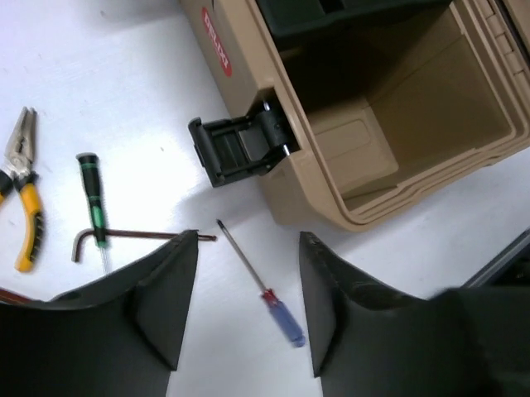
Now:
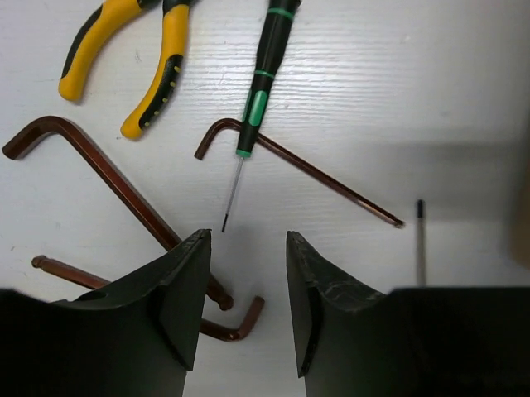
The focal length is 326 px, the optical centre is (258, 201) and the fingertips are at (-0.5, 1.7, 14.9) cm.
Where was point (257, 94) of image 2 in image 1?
[94, 208]
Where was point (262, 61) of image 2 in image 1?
[89, 191]
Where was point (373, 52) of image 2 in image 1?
[150, 162]
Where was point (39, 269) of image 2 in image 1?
out of view
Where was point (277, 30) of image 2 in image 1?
[89, 173]
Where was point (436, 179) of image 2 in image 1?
[219, 205]
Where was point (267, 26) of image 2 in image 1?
[84, 174]
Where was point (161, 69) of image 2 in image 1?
[28, 222]
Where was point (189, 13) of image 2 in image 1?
[35, 187]
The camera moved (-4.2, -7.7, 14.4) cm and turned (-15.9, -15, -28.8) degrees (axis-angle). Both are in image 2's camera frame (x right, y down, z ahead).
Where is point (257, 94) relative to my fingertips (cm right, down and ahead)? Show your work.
Same point in image 1: (94, 208)
Lens distortion: small, but the point shifts too little to triangulate reliably
Depth by eye ≈ 19.1 cm
Right of the camera = (x − centre x) × depth / focal length = (257 − 258) × 19.1 / 326 = -0.1 cm
Down from the camera = (y − centre y) × depth / focal length = (94 − 201) × 19.1 / 326 = -6.3 cm
Offset = (right, down, depth) − fingertips = (-0.1, -6.3, 19.1) − (-0.5, 1.7, 14.9) = (0.4, -8.0, 4.2) cm
If I closed now, would that point be between the fingertips? no
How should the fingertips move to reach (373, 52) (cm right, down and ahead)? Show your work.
Same point in image 1: (150, 162)
Lens distortion: small
Corrected for the turn = (150, 162) rotated by (15.9, 15, 28.8) degrees = (287, 42)
Parallax in x = 287 − 373 = -86 px
Pixels from centre = 287 − 258 = 29 px
Depth = (focal length × move right − pixels from centre × move ahead) / parallax = (326 × (-4.2) − 29 × 14.4) / (-86) = (-1369.2 − 417.6) / (-86) = -1786.8 / (-86) = 20.8 cm
Right of the camera = (x − centre x) × depth / focal length = (373 − 258) × 20.8 / 326 = 7.3 cm
Down from the camera = (y − centre y) × depth / focal length = (52 − 201) × 20.8 / 326 = -9.5 cm
Offset = (right, down, depth) − fingertips = (7.3, -9.5, 20.8) − (-0.5, 1.7, 14.9) = (7.8, -11.2, 5.9) cm
If I closed now, would that point be between the fingertips? no
